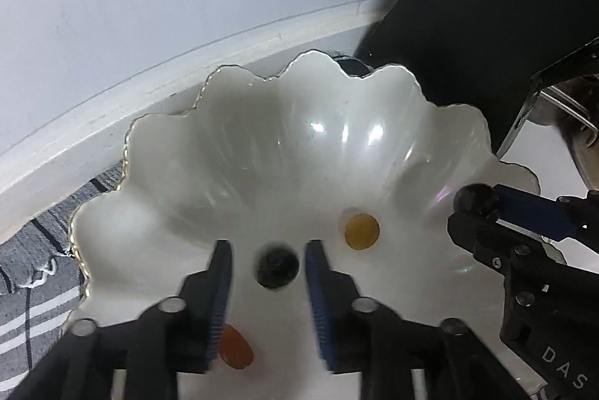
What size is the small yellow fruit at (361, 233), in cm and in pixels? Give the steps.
Physical span ≈ 2.3 cm
Edges: (361, 213), (361, 250)
Span in the image = 250 − 213 = 37 px
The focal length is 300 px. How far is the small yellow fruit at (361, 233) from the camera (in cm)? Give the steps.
Distance from the camera = focal length × physical span ÷ span in the image = 300 × 2.3 ÷ 37 = 18.6 cm
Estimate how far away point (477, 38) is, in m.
0.152
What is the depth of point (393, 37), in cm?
22.3
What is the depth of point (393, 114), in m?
0.196
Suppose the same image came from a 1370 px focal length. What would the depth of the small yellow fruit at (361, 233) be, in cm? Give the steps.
Distance from the camera = focal length × physical span ÷ span in the image = 1370 × 2.3 ÷ 37 = 85.2 cm
